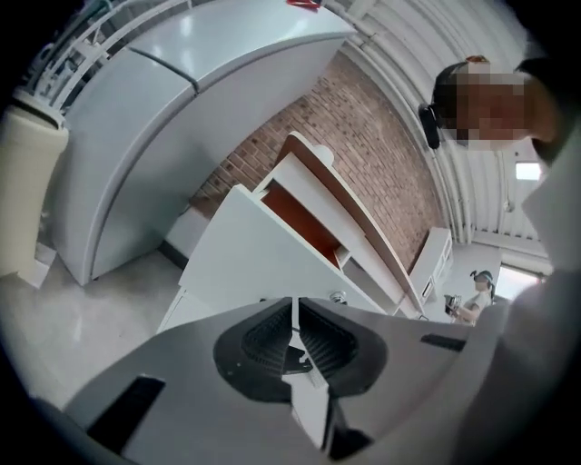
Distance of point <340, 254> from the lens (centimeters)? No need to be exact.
The depth is 40 centimeters.

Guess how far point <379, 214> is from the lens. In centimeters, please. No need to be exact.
Roughly 111 centimeters.

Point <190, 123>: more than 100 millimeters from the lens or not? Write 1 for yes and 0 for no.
1

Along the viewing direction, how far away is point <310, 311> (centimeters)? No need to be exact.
It's roughly 9 centimeters from the lens.

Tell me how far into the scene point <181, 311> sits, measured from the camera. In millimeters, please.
That's 279 millimeters.

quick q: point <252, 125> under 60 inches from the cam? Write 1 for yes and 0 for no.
1

